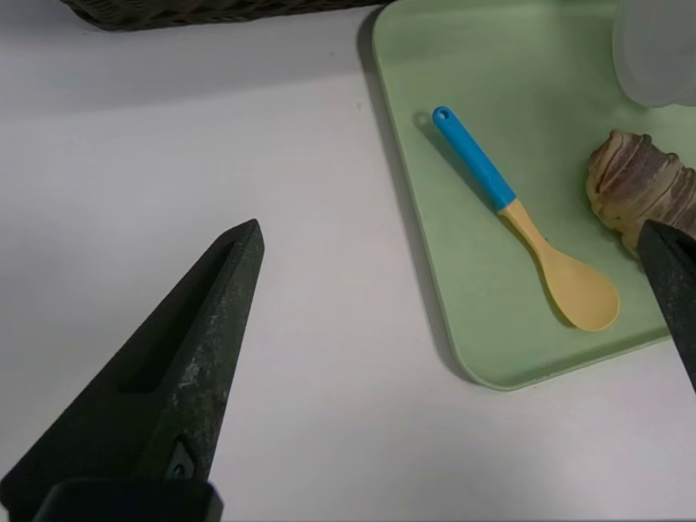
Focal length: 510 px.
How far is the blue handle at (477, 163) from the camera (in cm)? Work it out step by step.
Physical size ≈ 7.8 cm
Opposite edges: (438, 107), (507, 204)
Size in pixels = sqrt((507 - 438)^2 + (204 - 107)^2) = 119 px
Depth = focal length * physical size / size in pixels = 510 * 7.8 / 119 = 33.4 cm
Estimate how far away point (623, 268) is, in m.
0.356
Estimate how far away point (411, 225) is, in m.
0.329
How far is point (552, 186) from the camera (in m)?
0.356
